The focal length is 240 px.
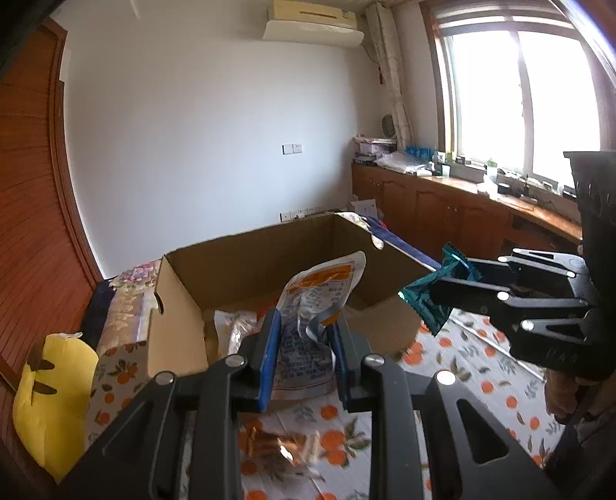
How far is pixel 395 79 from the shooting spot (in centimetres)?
149.8

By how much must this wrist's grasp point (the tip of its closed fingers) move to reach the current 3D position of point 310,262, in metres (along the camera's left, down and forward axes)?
(-0.008, -0.020, 0.302)

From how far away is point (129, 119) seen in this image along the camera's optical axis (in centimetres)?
118.9

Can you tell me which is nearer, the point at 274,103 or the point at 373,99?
the point at 274,103

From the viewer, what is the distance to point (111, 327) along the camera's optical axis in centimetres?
57.7

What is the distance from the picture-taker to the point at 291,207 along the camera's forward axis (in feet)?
6.874

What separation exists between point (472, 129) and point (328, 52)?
140.9 centimetres

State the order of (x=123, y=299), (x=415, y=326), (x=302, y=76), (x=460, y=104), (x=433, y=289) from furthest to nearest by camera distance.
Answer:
(x=302, y=76)
(x=460, y=104)
(x=123, y=299)
(x=415, y=326)
(x=433, y=289)

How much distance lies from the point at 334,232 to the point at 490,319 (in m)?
0.338

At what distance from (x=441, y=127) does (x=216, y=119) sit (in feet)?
5.798

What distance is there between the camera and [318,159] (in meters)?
1.995

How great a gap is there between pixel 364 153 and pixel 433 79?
0.956 metres

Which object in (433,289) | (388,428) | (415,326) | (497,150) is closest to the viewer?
(388,428)

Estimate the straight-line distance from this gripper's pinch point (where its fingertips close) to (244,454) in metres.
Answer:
0.191

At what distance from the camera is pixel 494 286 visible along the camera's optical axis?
104 millimetres

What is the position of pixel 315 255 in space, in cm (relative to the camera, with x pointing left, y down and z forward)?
(-1.6, 0.1, 43.0)

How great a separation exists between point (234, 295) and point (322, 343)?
0.324 meters

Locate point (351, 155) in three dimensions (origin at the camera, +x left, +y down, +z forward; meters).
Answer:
(-0.431, -0.957, 2.095)

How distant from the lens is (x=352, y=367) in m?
0.074

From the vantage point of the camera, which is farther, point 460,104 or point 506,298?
point 460,104

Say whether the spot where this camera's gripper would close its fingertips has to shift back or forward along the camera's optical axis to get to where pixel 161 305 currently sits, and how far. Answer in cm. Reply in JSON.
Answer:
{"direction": "forward", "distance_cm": 10.7}

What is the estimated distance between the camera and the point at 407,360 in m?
0.272

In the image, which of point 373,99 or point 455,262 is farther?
point 373,99

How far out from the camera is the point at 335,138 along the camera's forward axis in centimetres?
196.2

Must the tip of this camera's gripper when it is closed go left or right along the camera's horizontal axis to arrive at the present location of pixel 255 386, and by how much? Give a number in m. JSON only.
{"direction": "left", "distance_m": 0.017}

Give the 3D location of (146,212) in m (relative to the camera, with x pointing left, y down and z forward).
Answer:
(1.285, -0.347, 1.571)

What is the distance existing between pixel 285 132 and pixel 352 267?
1.954 meters
